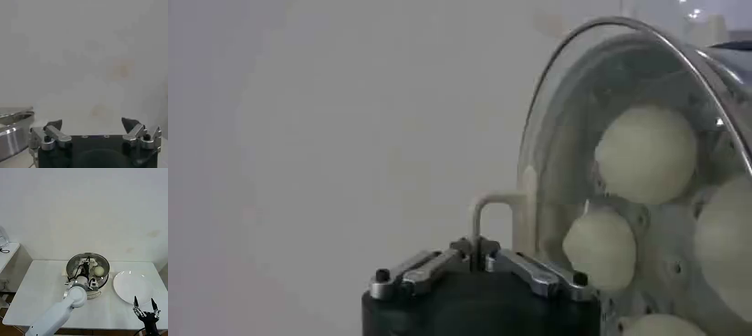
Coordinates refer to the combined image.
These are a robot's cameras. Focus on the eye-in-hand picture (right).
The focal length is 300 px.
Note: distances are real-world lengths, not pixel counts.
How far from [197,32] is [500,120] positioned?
464 mm

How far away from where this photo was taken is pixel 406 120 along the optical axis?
453 mm

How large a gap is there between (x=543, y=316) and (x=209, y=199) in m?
0.482

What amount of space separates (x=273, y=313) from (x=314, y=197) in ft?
0.540

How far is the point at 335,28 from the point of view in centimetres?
46.0

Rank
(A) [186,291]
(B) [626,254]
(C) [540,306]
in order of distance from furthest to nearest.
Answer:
1. (A) [186,291]
2. (B) [626,254]
3. (C) [540,306]

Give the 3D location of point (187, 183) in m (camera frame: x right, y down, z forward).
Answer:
(-0.369, 0.020, 0.409)

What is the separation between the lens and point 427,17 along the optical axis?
0.478 m

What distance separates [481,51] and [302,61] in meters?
0.275

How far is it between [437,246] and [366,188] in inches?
5.22

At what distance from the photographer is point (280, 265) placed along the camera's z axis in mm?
411

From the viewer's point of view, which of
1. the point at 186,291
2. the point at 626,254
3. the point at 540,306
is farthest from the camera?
the point at 186,291

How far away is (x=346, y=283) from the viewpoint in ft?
1.369

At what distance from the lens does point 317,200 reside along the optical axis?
1.385 ft

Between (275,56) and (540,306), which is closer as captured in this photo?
(540,306)

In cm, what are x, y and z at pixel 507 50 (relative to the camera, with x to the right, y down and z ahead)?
(8.1, -19.1, 48.7)

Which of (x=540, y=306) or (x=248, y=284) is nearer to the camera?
(x=540, y=306)

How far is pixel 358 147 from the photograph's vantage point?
43.8 cm

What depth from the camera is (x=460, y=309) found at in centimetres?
10.5

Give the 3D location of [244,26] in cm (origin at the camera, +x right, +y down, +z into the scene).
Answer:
(-31.8, -21.1, 44.6)

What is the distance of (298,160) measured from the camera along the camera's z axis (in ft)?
1.395

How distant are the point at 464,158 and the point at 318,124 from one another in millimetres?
219

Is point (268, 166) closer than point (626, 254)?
No
